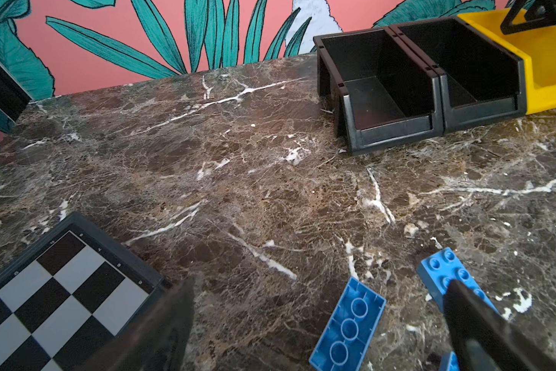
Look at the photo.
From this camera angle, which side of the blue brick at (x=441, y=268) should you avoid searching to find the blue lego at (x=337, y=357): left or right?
right
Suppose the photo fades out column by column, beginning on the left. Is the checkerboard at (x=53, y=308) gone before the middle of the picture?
yes
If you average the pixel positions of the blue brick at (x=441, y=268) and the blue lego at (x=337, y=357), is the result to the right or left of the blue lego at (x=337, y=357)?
right
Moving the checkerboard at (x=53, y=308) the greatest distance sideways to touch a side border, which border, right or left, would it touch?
right
